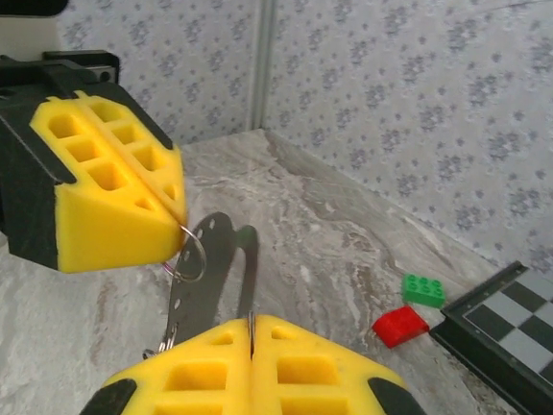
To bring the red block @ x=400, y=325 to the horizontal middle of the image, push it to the left.
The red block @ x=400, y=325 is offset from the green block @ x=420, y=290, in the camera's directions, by 0.045 m left, 0.028 m down and 0.050 m back.
